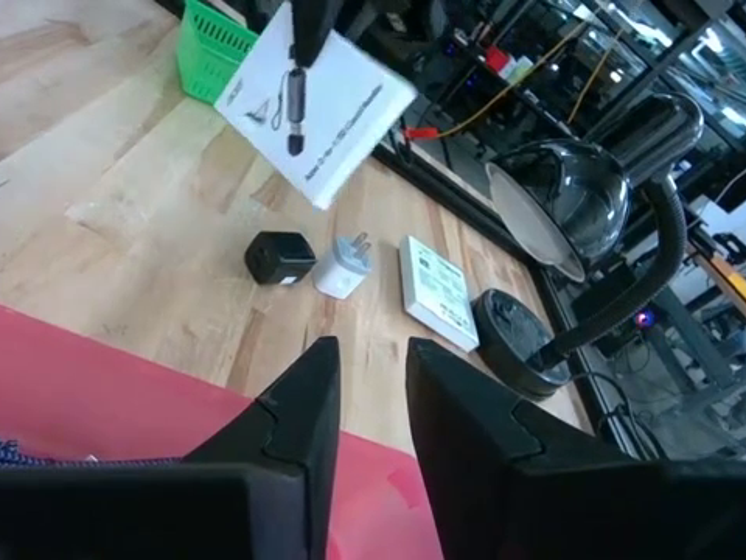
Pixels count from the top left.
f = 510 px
From this photo, how wide is the white plug? Report lengths in millimetres. Tell me briefly.
Answer:
Just about 36 mm.
What's the biggest dimension of the white plug? Report lengths in millimetres. Tell me briefly.
Answer:
My estimate is 59 mm.
Length of the straight line joining the pen drawing at (299, 87) and the white plug at (341, 269)? Report lengths in millimetres. Tell me briefly.
Answer:
146 mm or so.
